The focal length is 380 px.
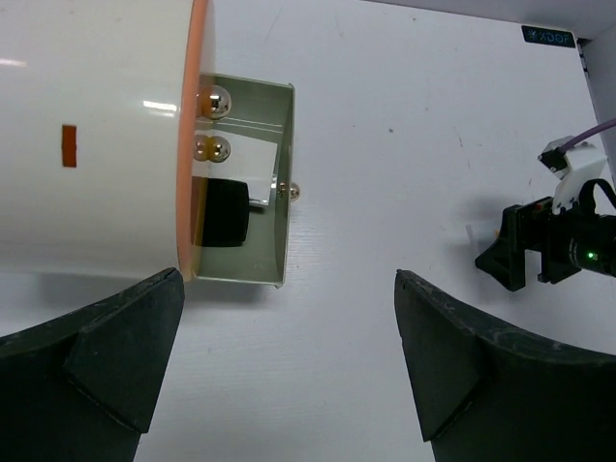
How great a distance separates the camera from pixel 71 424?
3.02 inches

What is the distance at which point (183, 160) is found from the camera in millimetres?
209

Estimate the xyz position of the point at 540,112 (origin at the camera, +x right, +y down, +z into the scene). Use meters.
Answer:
(0.377, -0.191, 0.618)

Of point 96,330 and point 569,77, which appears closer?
point 96,330

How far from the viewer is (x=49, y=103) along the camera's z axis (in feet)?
0.634

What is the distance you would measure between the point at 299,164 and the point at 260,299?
18.0 cm

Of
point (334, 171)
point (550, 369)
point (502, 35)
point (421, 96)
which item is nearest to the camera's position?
point (550, 369)

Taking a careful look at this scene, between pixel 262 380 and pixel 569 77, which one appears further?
pixel 569 77

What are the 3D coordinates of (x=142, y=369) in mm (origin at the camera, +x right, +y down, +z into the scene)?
(-49, 41, 111)

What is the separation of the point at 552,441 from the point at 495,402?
1.2 centimetres

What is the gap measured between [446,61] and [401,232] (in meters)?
0.295

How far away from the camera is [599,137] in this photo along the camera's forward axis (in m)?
0.637

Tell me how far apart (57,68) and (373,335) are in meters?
0.402

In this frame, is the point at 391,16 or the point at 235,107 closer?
the point at 235,107

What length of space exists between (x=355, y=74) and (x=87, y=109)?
16.82 inches

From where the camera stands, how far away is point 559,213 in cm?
41.1

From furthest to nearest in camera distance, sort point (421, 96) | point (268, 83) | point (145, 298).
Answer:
point (421, 96)
point (268, 83)
point (145, 298)

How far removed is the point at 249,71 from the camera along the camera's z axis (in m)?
0.506

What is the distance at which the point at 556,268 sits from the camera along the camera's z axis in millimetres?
424

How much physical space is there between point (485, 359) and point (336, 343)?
39.0 centimetres

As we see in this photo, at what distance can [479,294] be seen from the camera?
513mm

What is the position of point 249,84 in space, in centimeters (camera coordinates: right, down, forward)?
(-6.2, -15.5, 40.2)

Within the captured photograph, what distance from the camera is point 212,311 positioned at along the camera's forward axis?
42.5 centimetres
